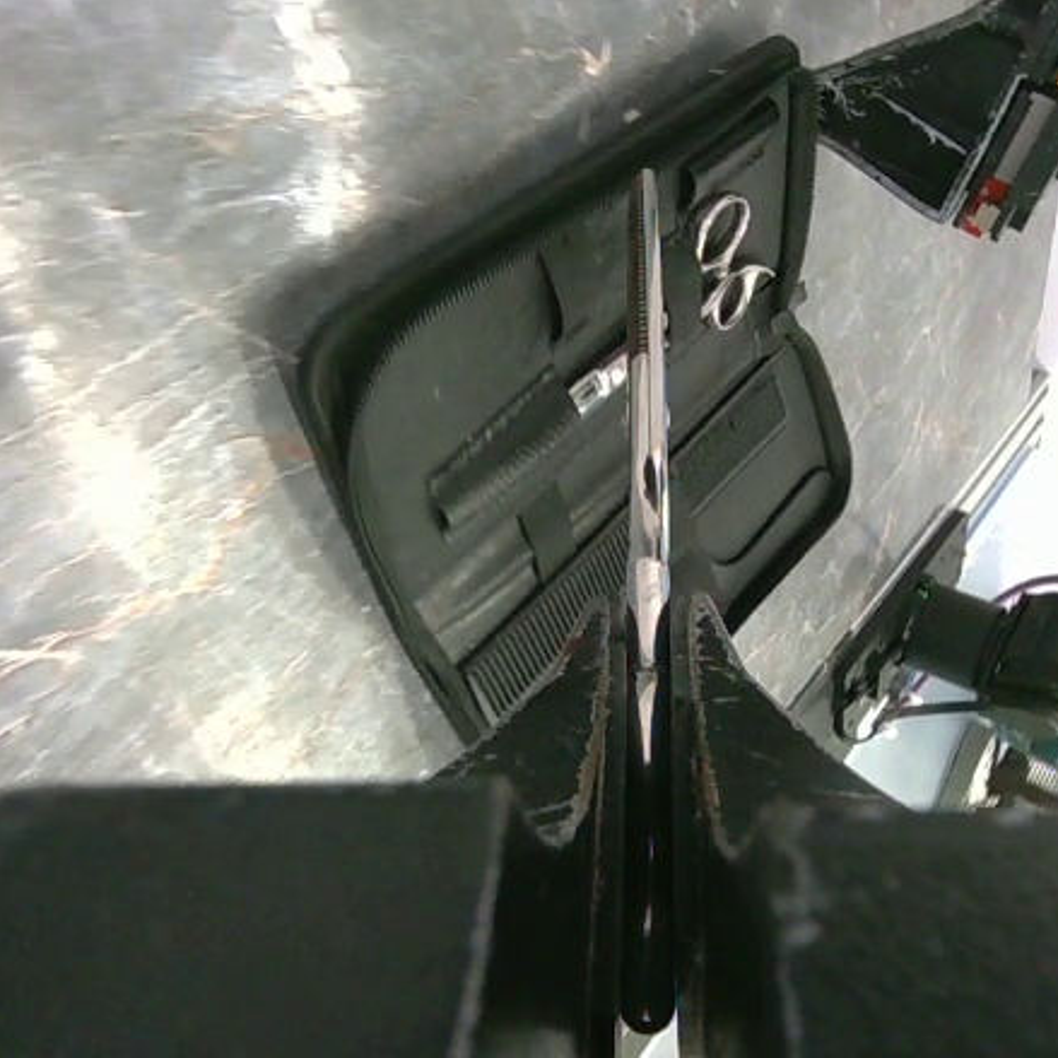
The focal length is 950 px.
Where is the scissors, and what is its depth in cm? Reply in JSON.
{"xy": [729, 215], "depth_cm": 33.0}
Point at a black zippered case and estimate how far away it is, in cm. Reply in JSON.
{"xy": [483, 492], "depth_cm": 27.0}
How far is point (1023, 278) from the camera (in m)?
0.690
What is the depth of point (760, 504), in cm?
39.6
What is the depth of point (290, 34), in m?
0.196
